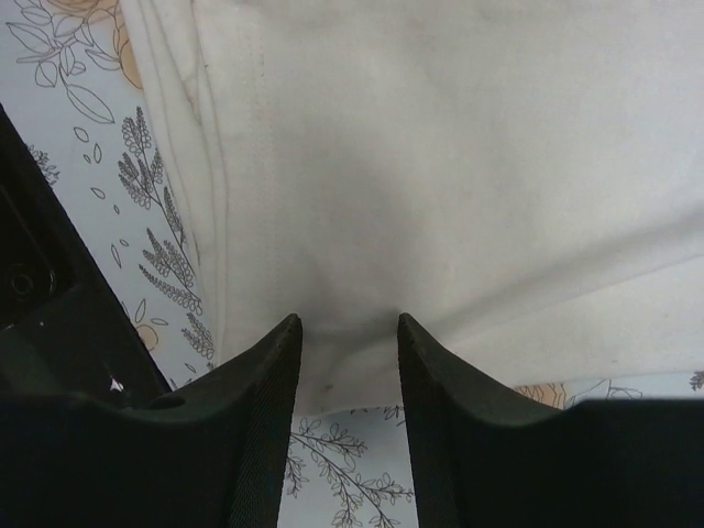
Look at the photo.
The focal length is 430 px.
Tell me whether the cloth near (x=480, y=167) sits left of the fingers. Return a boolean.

false

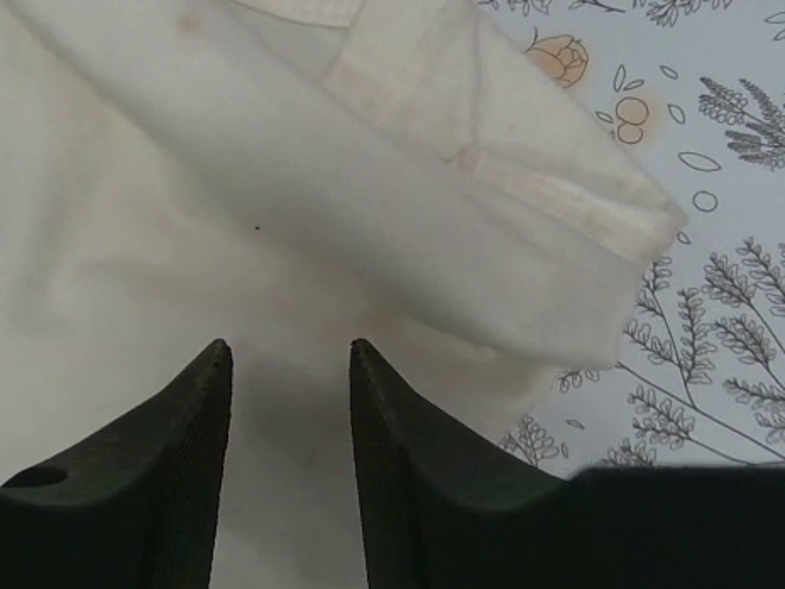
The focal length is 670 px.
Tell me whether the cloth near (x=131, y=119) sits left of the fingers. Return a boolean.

true

